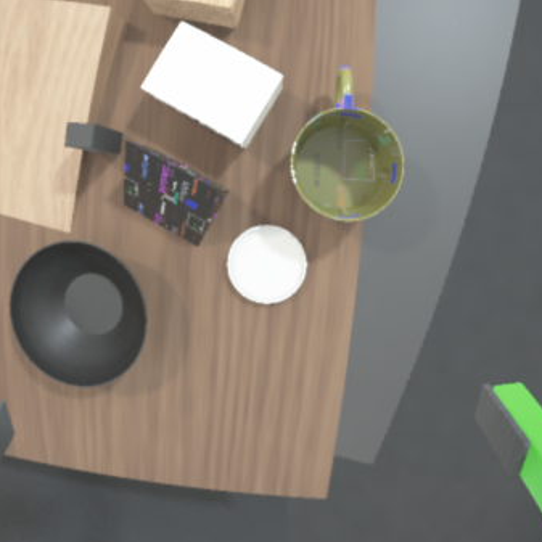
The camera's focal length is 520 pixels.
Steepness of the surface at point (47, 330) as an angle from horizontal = 48 degrees
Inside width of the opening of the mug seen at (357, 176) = 8 cm
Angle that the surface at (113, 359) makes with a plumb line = 38 degrees
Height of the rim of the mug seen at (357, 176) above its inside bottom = 7 cm
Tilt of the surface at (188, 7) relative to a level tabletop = 89 degrees
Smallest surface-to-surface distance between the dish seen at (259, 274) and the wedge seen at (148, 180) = 3 cm
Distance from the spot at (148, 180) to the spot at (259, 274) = 13 cm
